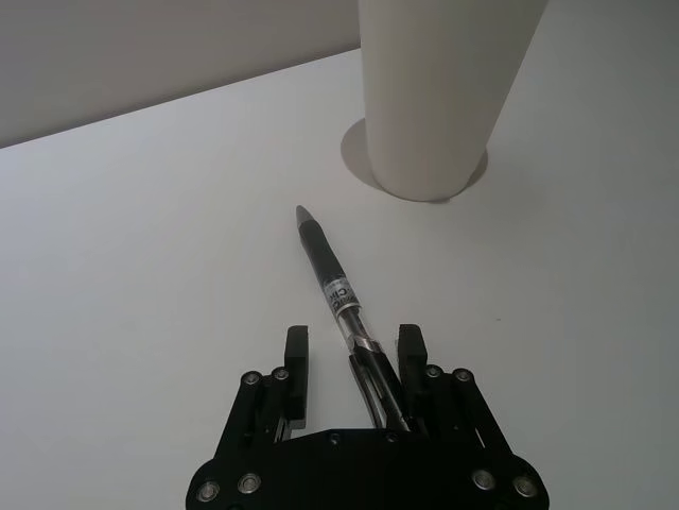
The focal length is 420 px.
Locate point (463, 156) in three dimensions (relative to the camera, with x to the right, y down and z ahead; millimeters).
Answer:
(64, -51, 214)

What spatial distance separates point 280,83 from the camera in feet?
1.076

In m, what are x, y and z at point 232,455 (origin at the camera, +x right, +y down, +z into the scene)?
(-0.027, 0.050, 0.106)

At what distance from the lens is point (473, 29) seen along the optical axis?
0.156 metres

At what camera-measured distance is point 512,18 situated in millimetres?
155

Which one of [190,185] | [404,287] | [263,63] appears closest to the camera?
[404,287]

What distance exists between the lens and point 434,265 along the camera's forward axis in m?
0.208

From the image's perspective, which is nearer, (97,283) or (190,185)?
(97,283)

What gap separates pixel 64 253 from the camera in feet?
0.713

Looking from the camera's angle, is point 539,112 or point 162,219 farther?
point 539,112

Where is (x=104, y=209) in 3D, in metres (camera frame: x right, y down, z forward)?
(-0.135, -0.027, 0.238)

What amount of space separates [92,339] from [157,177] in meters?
0.111

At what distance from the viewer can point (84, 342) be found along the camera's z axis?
0.184 m

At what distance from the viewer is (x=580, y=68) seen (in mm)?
334

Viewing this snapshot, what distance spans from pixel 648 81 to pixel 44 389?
0.438 meters

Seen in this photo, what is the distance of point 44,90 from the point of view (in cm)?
27.4

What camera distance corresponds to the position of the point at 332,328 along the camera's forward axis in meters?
0.186

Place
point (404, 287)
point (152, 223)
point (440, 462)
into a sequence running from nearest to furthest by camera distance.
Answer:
point (440, 462) → point (404, 287) → point (152, 223)

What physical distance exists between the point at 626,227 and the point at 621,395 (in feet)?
0.334

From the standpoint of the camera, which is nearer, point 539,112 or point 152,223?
point 152,223

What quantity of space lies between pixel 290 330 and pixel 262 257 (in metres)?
0.060

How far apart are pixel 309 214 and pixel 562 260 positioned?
0.133 metres

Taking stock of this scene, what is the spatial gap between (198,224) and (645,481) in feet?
0.735
